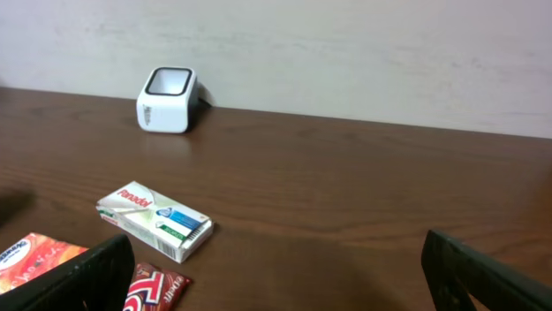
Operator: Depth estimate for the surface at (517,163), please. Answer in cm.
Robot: 47.4
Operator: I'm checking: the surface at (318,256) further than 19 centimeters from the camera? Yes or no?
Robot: Yes.
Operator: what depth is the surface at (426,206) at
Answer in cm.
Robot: 37.2
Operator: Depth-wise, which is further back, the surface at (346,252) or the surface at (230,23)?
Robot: surface at (230,23)
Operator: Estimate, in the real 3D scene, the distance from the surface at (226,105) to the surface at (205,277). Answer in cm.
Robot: 39.9
